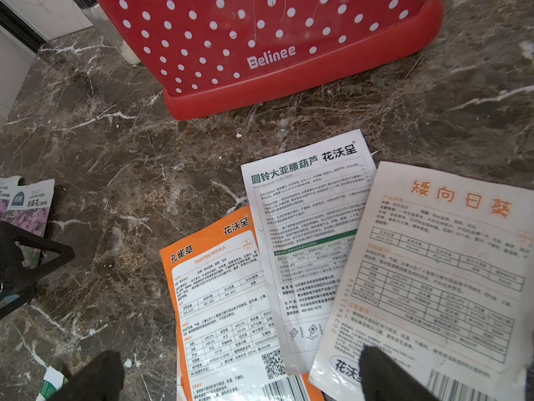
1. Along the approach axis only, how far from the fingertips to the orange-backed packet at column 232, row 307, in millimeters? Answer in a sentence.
Looking down the gripper's axis, the fingertips are behind the orange-backed packet at column 232, row 307 by 98 millimeters.
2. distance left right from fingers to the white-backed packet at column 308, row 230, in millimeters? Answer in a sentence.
The lateral shift required before the jaws line up with the white-backed packet at column 308, row 230 is 58 millimeters to the right.
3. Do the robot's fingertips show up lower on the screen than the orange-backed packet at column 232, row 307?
Yes.
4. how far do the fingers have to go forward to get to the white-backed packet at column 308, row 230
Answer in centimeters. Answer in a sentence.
Depth-wise, along the approach, the white-backed packet at column 308, row 230 lies in front of the fingers by 12.6 centimeters.
